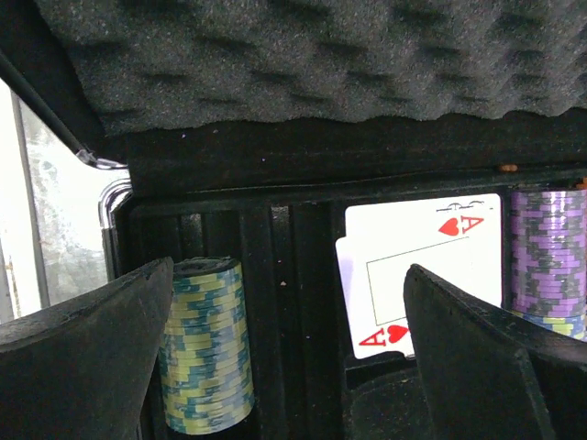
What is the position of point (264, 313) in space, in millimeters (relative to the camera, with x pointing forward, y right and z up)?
(197, -14, -47)

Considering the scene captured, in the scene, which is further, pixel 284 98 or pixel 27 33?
pixel 284 98

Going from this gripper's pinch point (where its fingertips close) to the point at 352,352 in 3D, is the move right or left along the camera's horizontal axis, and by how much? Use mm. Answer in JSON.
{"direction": "right", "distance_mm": 32}

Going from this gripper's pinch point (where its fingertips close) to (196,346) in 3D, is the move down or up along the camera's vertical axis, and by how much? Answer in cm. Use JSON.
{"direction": "down", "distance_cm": 3.2}

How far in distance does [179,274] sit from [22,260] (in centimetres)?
8.2

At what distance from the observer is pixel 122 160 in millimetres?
147

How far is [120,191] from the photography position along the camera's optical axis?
0.513 ft

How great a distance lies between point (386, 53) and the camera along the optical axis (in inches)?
4.85

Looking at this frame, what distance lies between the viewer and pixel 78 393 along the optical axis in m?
0.088

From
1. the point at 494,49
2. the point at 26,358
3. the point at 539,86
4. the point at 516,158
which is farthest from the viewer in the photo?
the point at 516,158

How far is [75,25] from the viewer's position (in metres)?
0.089

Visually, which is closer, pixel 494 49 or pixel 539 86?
pixel 494 49

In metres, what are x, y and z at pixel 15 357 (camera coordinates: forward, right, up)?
(0.069, -0.048, -0.024)

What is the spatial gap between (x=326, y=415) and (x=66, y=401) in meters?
0.157

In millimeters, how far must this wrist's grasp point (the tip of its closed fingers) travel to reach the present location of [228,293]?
30

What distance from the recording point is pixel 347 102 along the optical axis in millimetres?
153

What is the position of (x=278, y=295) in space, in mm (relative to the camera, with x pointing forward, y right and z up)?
(204, -8, -39)

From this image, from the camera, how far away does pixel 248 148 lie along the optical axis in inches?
6.28

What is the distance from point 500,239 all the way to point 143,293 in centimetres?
18.2

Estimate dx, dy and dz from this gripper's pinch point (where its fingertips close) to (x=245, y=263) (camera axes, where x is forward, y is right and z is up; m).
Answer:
(0.034, -0.020, -0.002)

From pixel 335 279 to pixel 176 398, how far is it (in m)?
0.087

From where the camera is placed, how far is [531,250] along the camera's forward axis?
206mm

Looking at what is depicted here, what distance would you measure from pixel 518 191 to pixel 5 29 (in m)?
0.221

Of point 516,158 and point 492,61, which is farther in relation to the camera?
point 516,158

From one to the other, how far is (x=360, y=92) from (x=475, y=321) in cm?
9.7

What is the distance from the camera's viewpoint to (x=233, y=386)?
16.7 cm

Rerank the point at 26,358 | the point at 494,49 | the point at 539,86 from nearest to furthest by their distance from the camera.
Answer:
the point at 26,358 → the point at 494,49 → the point at 539,86
